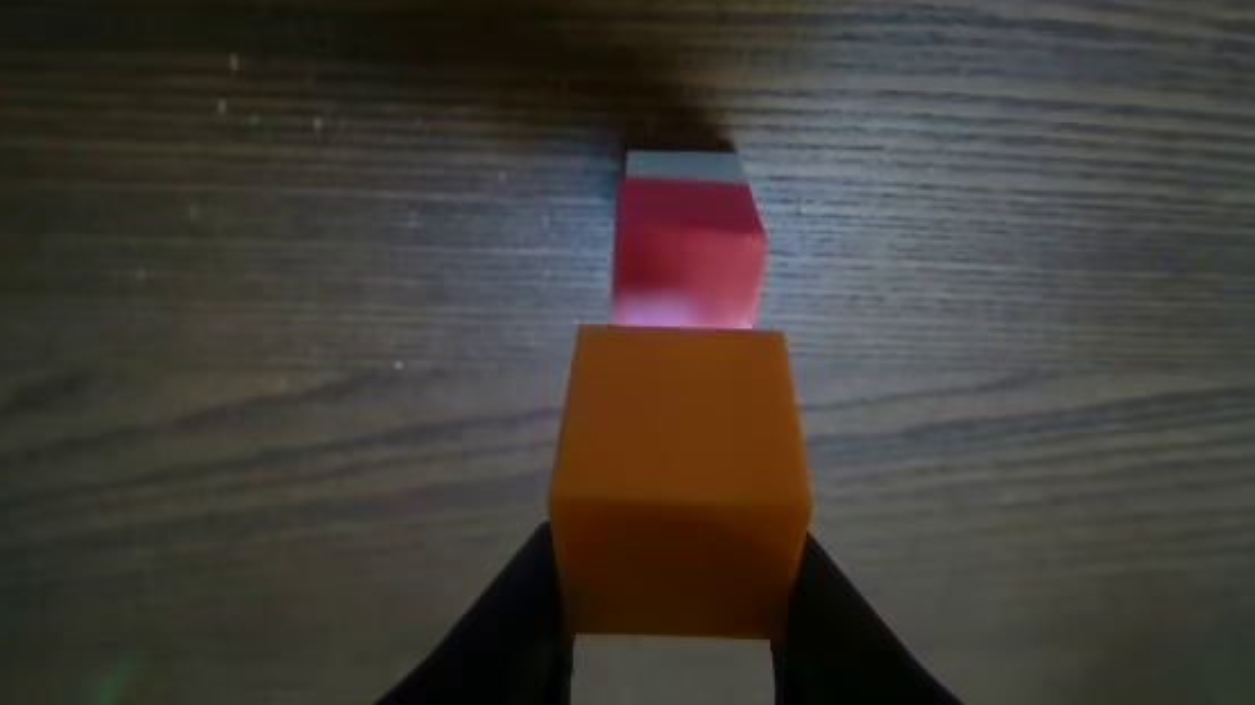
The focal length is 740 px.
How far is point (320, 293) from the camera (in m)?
0.182
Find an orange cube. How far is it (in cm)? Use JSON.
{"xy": [683, 488], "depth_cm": 7.4}
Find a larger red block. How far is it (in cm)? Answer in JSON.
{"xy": [687, 232], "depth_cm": 12.1}
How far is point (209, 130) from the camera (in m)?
0.162
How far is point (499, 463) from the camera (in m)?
0.209
